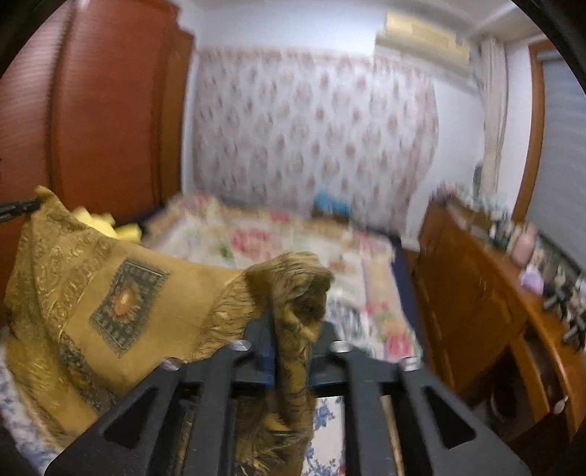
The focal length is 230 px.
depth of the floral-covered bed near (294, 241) Around 121.3 cm
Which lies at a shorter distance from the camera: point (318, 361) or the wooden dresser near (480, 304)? Point (318, 361)
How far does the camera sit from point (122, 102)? Around 76.5 cm
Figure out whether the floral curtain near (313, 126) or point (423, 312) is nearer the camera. Point (423, 312)
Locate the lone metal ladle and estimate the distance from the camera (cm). Lone metal ladle not visible
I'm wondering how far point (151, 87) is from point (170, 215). Around 79.2 cm
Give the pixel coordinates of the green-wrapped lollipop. No green-wrapped lollipop in view
